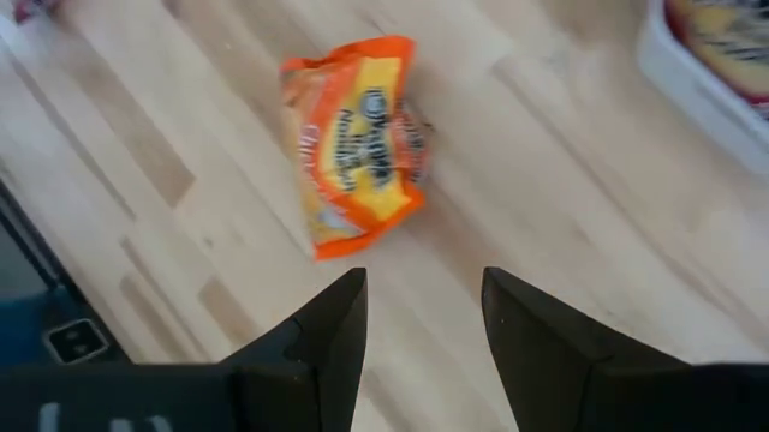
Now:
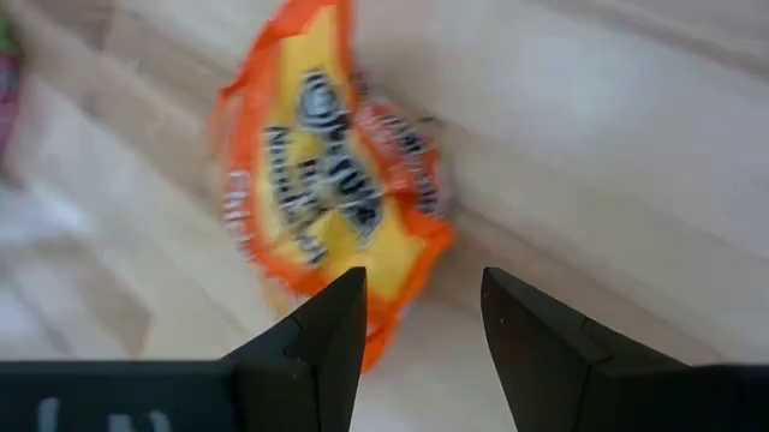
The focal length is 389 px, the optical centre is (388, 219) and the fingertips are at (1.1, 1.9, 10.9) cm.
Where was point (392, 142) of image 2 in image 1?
[407, 140]
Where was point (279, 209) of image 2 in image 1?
[334, 156]
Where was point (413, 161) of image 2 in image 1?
[415, 153]
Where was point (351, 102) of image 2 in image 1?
[392, 111]
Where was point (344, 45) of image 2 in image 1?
[399, 82]
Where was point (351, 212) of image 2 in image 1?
[374, 170]
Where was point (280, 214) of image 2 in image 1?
[334, 158]
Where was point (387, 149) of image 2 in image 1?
[403, 143]
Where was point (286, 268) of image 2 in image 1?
[330, 189]
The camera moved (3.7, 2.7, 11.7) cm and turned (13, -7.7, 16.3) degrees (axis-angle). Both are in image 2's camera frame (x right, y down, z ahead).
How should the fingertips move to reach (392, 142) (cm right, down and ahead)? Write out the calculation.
Match in image 1: (407, 140)
Lens distortion: small
With the camera's turn undone = (407, 140) rotated by (-13, 7.7, -16.3) degrees = (448, 218)
Parallax in y = 218 - 142 = 76 px
Pixels from centre = 218 - 219 = -1 px
Depth = (focal length × move down - pixels from centre × move ahead) / parallax = (389 × 2.7 - (-1) × 11.7) / 76 = (1050.3 - (-11.7)) / 76 = 1062 / 76 = 14.0 cm
Right of the camera = (x - centre x) × depth / focal length = (392 - 388) × 14.0 / 389 = 0.1 cm
Down from the camera = (y - centre y) × depth / focal length = (142 - 219) × 14.0 / 389 = -2.8 cm
Offset = (right, down, depth) - fingertips = (0.1, -2.8, 14.0) - (1.1, 1.9, 10.9) = (-1.0, -4.7, 3.1) cm
Would closing now pinch that exact spot? no
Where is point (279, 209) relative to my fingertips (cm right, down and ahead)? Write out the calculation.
Match in image 1: (334, 156)
Lens distortion: small
With the camera's turn undone = (334, 156) rotated by (-13, 7.7, -16.3) degrees = (384, 254)
Parallax in x = 384 - 279 = 105 px
Pixels from centre = 384 - 388 = -4 px
Depth = (focal length × move right - pixels from centre × move ahead) / parallax = (389 × 3.7 - (-4) × 11.7) / 105 = (1439.3 - (-46.8)) / 105 = 1486.1 / 105 = 14.2 cm
Right of the camera = (x - centre x) × depth / focal length = (279 - 388) × 14.2 / 389 = -4.0 cm
Down from the camera = (y - centre y) × depth / focal length = (209 - 219) × 14.2 / 389 = -0.4 cm
Offset = (right, down, depth) - fingertips = (-4.0, -0.4, 14.2) - (1.1, 1.9, 10.9) = (-5.1, -2.3, 3.3) cm
Would closing now pinch that exact spot? no
